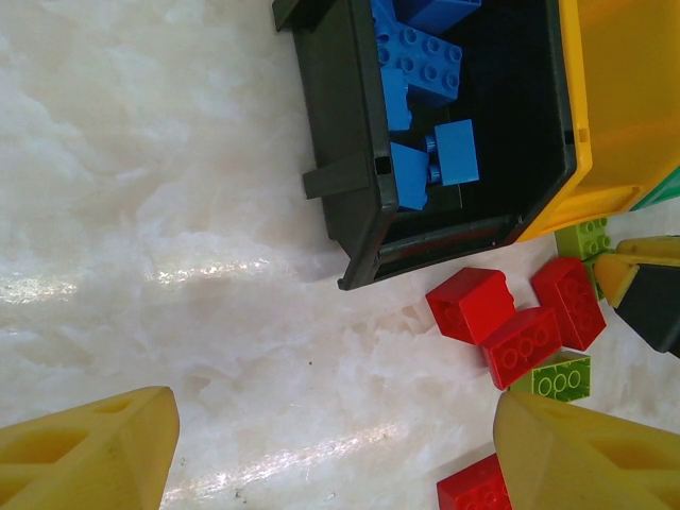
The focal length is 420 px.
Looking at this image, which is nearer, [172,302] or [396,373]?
[172,302]

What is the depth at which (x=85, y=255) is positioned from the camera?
0.190 m

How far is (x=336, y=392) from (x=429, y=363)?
6.9 centimetres

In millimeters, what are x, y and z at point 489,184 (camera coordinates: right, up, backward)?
(96, 45, -255)

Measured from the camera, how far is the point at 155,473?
0.278ft

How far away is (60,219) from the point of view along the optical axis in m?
0.185

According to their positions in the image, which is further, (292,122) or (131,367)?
(292,122)

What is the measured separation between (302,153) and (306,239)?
48 millimetres

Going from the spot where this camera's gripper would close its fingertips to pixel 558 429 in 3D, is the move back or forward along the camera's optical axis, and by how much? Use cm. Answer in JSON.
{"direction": "back", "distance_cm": 2.2}

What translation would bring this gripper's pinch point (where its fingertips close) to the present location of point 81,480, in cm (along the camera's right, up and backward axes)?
(-3.8, 0.2, 3.3)

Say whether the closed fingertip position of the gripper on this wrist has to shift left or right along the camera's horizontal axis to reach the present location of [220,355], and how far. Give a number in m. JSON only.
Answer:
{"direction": "left", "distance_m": 0.060}

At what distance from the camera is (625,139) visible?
29.2cm

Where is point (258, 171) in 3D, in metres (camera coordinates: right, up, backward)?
(-0.039, 0.046, -0.223)

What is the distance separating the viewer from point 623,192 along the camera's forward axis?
288mm

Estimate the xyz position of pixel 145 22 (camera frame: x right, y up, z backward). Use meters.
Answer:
(-0.089, 0.112, -0.197)

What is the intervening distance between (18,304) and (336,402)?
0.550 feet

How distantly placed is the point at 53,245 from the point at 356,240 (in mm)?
136

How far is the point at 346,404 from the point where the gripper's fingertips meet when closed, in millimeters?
166

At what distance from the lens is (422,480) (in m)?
0.277

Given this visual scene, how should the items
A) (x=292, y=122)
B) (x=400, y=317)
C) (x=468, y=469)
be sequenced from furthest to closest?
(x=468, y=469), (x=400, y=317), (x=292, y=122)

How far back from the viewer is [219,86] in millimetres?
212

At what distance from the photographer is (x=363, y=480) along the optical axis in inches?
10.15

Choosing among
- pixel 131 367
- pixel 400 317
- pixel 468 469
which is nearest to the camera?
pixel 131 367

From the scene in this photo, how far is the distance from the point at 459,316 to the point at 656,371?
27.7 centimetres

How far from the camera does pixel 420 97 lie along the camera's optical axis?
0.250 meters

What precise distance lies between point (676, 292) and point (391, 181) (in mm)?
207

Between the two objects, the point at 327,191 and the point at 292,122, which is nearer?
the point at 327,191
